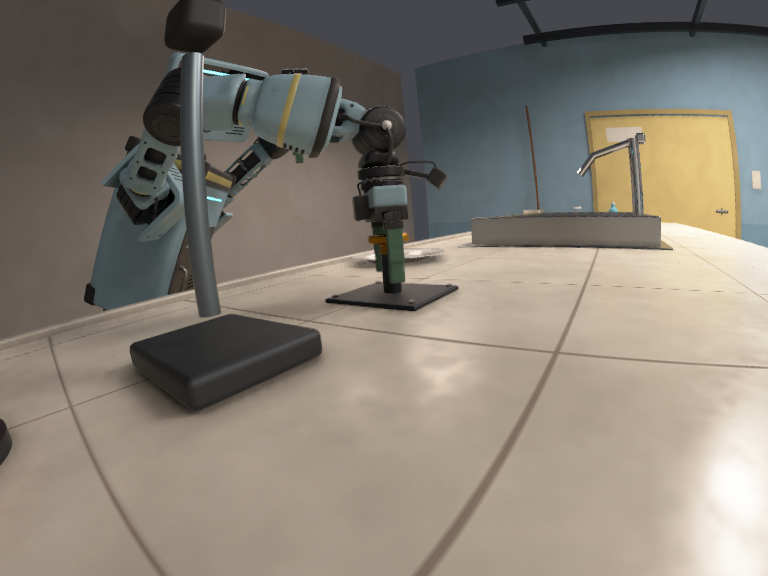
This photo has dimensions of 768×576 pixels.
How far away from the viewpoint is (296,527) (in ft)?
0.43

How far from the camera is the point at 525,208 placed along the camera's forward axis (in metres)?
4.24

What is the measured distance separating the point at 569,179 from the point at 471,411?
4.42 meters

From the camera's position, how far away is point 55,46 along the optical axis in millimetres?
1404

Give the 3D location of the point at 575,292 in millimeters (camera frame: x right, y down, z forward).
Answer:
(279, 7, 487)

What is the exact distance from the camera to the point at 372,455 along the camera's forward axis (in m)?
0.18

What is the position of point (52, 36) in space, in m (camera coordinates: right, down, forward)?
(-2.299, -1.744, 1.357)

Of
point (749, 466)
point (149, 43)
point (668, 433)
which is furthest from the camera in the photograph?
point (149, 43)

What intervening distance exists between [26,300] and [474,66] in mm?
5268

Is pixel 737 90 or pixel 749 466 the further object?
pixel 737 90

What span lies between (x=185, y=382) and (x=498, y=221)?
115.3 cm

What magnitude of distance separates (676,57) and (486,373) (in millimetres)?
4870

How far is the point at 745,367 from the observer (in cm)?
18.7

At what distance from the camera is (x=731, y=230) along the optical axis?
276.1cm

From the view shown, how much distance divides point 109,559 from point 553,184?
4.63 metres

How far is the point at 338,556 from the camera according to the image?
11.4cm

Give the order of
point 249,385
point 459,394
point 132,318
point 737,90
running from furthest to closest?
point 737,90, point 132,318, point 249,385, point 459,394

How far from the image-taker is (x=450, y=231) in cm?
489.7

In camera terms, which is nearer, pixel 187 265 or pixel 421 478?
pixel 421 478

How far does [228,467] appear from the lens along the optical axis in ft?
0.56

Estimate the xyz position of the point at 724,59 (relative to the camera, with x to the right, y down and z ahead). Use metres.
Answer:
(3.875, -2.600, 2.289)

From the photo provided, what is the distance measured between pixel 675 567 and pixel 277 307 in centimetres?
55.5

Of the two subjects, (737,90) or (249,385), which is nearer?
(249,385)
